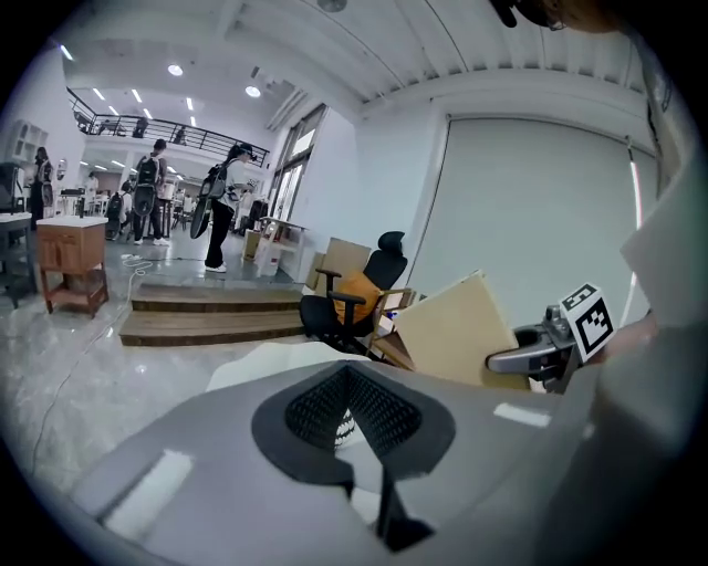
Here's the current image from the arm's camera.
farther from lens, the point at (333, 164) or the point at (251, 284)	The point at (333, 164).
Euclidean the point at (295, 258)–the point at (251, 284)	0.68m.
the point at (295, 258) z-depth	2.19m.
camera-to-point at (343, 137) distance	2.05m.
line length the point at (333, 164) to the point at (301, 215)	1.00m.
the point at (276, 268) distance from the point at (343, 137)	2.19m.
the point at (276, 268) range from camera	2.21m.
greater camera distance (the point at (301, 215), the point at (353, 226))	The point at (301, 215).
